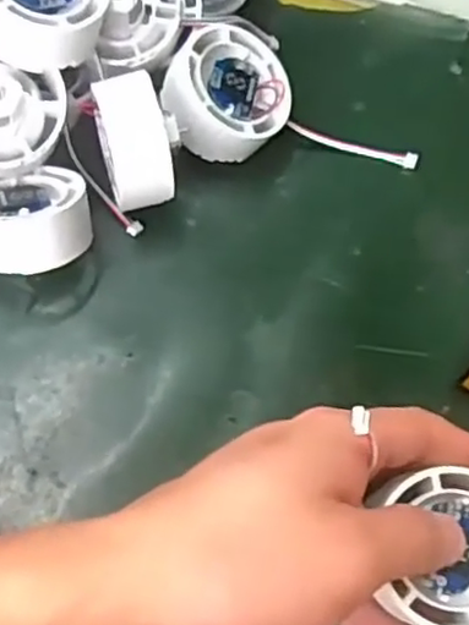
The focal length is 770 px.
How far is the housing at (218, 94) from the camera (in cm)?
34.5
